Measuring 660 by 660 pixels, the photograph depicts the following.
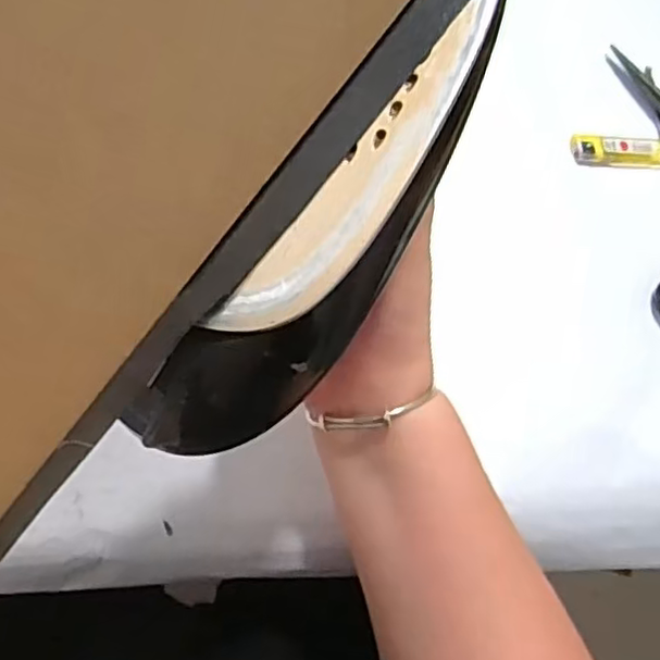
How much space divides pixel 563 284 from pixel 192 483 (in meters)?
0.319

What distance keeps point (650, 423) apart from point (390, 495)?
0.237 m

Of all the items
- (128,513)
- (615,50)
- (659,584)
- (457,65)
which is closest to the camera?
(457,65)

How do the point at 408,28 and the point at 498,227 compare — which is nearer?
the point at 408,28

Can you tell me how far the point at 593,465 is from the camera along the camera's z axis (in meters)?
0.486

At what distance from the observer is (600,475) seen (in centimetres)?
48.3

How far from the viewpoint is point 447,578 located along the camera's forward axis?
13.81 inches

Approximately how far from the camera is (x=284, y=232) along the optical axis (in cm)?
22.6

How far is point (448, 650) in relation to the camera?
13.99 inches

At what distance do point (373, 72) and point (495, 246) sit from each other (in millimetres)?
379

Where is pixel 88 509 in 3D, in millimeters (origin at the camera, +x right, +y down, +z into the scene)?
(-138, 103, 410)

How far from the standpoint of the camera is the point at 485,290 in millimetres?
575

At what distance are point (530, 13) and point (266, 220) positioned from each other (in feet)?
1.646

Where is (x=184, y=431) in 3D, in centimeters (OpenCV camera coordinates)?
(-5.1, 3.5, 25.2)

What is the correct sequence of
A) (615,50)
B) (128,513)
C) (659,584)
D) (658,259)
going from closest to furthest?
(128,513), (658,259), (615,50), (659,584)

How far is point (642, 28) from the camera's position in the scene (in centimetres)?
64.1

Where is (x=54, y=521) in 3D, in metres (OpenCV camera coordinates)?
(-0.156, 0.108, 0.404)

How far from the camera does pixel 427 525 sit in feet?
1.155

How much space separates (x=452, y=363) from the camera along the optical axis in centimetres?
55.3

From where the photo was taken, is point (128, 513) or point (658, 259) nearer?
point (128, 513)

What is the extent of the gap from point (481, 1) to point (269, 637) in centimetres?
42.8

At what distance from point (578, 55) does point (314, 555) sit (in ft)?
1.492
